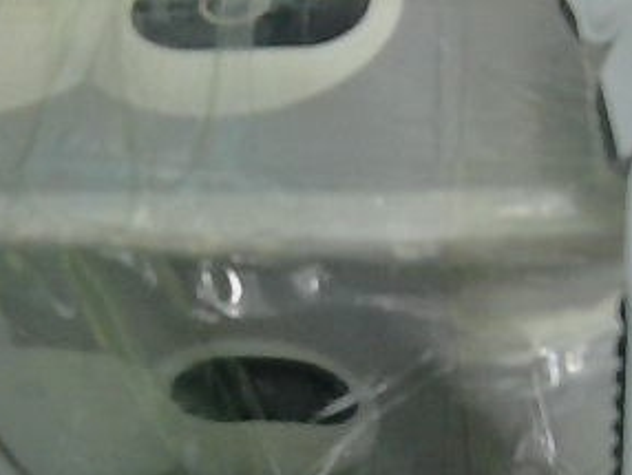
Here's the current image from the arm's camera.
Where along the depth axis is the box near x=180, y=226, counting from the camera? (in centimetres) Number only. 17.6
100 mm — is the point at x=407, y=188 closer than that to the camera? No.
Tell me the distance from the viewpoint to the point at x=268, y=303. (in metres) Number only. 0.181
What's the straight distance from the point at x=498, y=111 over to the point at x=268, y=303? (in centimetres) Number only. 5.1
